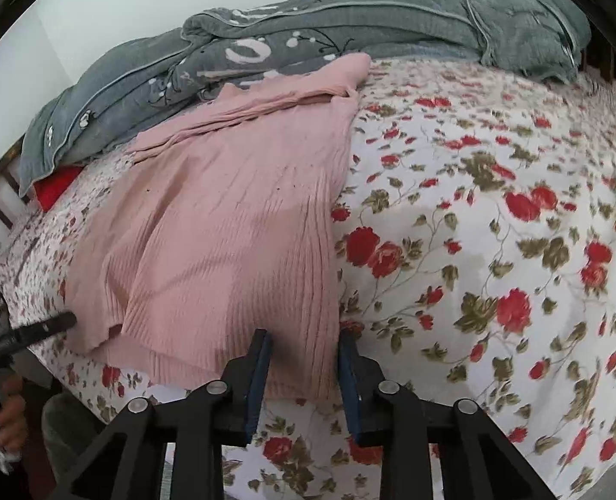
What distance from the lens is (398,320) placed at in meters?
0.10

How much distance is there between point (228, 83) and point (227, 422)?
1.786ft

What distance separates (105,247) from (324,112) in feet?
0.84

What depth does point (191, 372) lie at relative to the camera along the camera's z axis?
12.9 cm

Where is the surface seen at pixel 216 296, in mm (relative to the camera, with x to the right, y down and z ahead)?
(-49, 24, 134)

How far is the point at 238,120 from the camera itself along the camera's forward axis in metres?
0.29

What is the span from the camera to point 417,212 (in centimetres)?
12.3

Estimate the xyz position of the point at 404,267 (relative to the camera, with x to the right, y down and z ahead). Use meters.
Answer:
(0.043, 0.007, 0.113)

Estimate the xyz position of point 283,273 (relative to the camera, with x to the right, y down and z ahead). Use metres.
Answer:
(-0.011, 0.011, 0.121)

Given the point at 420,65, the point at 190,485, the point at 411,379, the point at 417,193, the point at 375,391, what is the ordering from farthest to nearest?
the point at 420,65 → the point at 417,193 → the point at 411,379 → the point at 375,391 → the point at 190,485

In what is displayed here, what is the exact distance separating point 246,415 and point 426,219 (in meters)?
0.11

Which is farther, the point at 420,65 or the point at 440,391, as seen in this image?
the point at 420,65

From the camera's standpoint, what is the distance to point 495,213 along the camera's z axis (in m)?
0.11

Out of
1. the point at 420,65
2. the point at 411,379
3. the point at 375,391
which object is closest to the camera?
the point at 375,391

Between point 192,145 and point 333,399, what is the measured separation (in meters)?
0.31

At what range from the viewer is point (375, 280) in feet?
0.38

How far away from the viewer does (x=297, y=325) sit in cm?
11.0

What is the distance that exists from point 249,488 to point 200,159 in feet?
0.89

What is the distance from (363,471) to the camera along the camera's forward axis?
3.34 inches

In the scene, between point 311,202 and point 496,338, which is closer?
point 496,338

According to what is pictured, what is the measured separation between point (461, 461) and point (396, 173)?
14.2cm

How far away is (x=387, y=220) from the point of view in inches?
4.97

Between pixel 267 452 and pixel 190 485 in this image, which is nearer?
pixel 190 485
